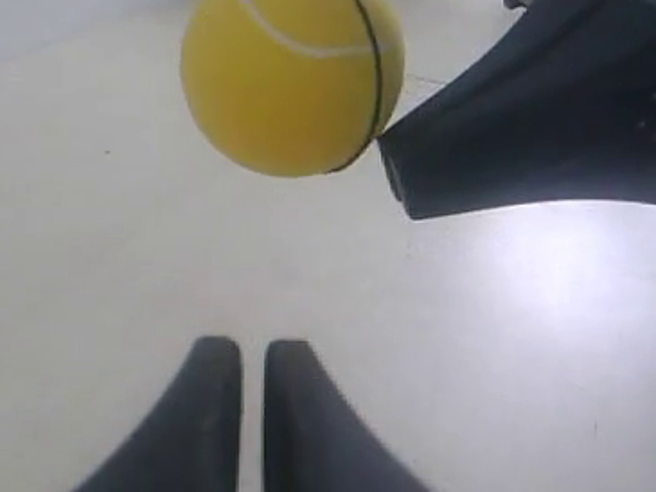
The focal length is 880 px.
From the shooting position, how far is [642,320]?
47.4cm

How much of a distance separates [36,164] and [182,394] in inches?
19.70

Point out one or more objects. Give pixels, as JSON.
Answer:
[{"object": "ball", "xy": [288, 63]}]

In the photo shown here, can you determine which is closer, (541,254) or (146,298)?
(146,298)

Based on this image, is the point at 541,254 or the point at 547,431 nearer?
the point at 547,431

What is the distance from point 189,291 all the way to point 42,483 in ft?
0.467

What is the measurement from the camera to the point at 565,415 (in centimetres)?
39.8

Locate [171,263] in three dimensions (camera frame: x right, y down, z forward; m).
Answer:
(-0.084, 0.009, 0.471)

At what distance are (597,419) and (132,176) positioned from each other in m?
0.312

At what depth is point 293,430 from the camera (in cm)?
9.1

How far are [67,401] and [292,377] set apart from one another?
0.941 feet

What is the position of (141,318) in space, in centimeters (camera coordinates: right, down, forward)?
(-9.0, 3.5, 42.4)

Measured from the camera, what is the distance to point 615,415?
0.403 m

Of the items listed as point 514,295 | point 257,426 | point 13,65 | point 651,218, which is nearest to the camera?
point 257,426

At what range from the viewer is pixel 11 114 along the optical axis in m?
0.628

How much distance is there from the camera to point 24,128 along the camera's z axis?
60.7cm

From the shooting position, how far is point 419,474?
354 mm

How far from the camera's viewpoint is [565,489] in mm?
358
